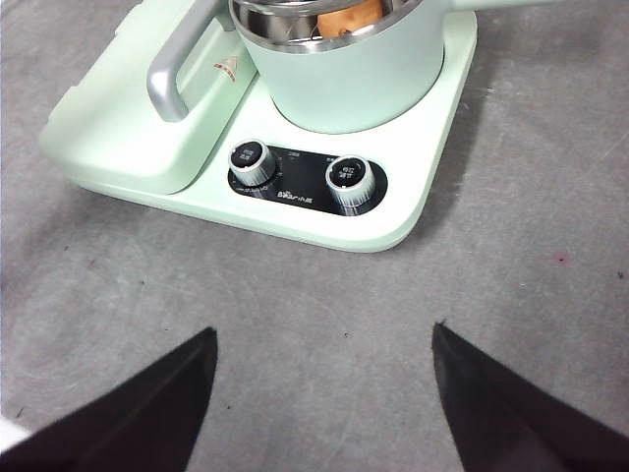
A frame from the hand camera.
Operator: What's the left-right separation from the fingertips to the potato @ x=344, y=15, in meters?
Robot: 0.013 meters to the right.
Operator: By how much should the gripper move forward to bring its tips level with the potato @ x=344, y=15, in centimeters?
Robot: Approximately 20.9 centimeters.
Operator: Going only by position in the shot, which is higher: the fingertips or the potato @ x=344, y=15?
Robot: The potato @ x=344, y=15.
